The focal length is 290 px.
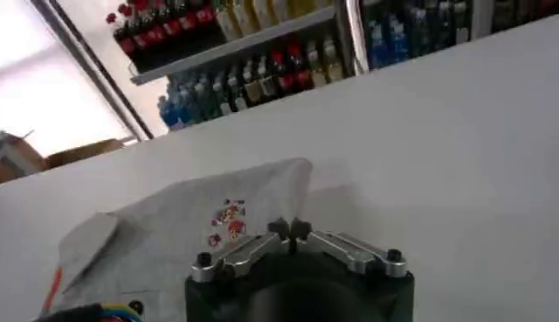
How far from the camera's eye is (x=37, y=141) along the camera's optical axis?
7.693 ft

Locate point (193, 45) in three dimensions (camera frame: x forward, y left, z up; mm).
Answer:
(1176, 366, 491)

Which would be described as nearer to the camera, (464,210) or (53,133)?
(464,210)

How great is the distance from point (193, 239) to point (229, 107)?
107.8cm

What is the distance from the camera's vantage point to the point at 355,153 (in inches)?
12.35

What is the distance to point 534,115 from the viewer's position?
0.894 feet

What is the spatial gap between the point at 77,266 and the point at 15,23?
226.1cm

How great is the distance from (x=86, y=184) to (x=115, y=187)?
0.264 ft

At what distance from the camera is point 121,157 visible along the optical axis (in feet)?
1.65

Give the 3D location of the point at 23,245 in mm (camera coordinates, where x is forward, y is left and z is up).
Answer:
(393, 357, -108)

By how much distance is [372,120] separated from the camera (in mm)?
348

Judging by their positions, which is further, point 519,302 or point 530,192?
point 530,192

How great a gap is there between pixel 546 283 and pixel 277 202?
20.4 centimetres

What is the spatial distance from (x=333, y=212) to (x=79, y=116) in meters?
2.54

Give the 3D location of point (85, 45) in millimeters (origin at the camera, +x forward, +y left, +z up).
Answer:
(1076, 744, 452)

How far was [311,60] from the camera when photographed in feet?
3.84

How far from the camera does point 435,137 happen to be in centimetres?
29.3

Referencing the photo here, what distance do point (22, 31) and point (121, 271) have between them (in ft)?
7.56

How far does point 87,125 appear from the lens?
88.02 inches

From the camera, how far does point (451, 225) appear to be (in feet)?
0.71

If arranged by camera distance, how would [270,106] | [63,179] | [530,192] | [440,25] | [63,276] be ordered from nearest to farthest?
[530,192]
[63,276]
[270,106]
[63,179]
[440,25]

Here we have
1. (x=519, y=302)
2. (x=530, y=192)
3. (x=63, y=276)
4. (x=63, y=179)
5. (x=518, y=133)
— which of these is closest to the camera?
(x=519, y=302)

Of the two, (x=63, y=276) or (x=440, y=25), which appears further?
(x=440, y=25)
